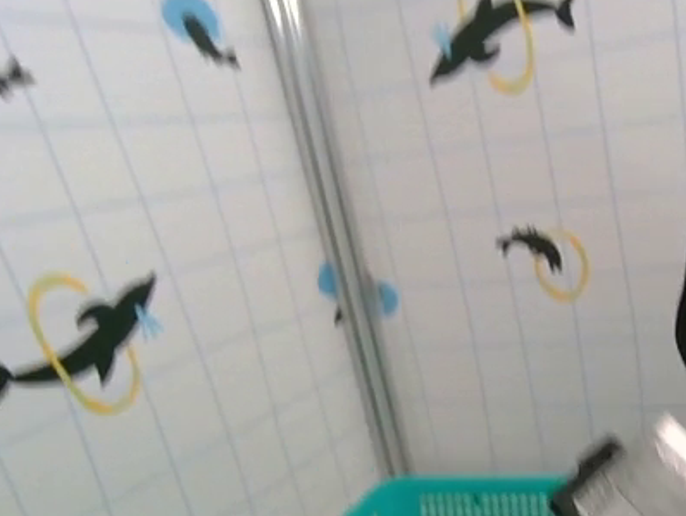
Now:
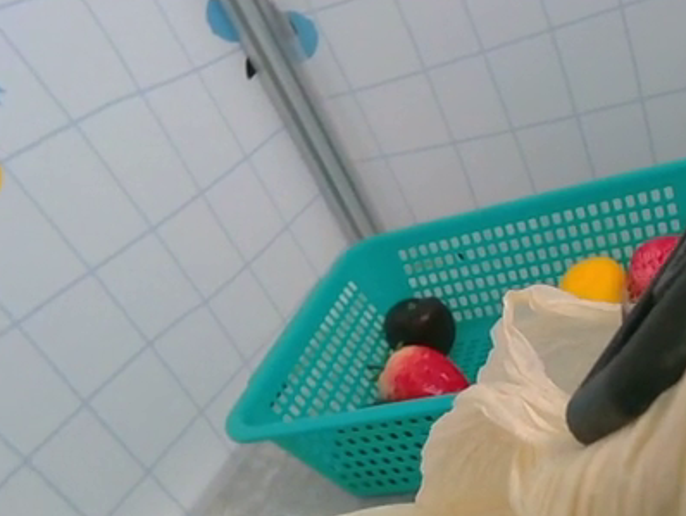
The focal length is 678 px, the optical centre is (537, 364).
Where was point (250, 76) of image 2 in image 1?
[337, 322]
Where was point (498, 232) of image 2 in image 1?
[503, 496]
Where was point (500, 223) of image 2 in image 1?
[506, 490]
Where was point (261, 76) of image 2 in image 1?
[344, 323]
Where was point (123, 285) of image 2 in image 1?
[193, 481]
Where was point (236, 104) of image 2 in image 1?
[320, 345]
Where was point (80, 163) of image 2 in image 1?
[193, 382]
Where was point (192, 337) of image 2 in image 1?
out of view
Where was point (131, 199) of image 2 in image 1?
[221, 412]
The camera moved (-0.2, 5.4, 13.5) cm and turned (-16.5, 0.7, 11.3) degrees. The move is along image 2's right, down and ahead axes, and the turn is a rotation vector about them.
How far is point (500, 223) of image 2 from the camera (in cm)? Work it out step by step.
Same point in image 1: (506, 490)
Lens distortion: small
Corrected for the turn = (506, 490) rotated by (16.5, -0.7, -11.3) degrees = (504, 299)
Shift in y = 299 - 223 = 76 px
Pixels from centre = 299 - 364 = -65 px
Depth = (focal length × move down - pixels from centre × move ahead) / shift = (678 × 5.4 - (-65) × 13.5) / 76 = (3661.2 - (-877.5)) / 76 = 4538.7 / 76 = 59.7 cm
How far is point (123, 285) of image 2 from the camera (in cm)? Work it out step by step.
Same point in image 1: (193, 481)
Lens distortion: small
Corrected for the turn = (193, 481) rotated by (16.5, -0.7, -11.3) degrees = (200, 351)
Shift in x = 200 - 123 = 77 px
Pixels from centre = 200 - 537 = -337 px
Depth = (focal length × move right - pixels from centre × move ahead) / shift = (678 × (-0.2) - (-337) × 13.5) / 77 = (-135.6 - (-4549.5)) / 77 = 4413.9 / 77 = 57.3 cm
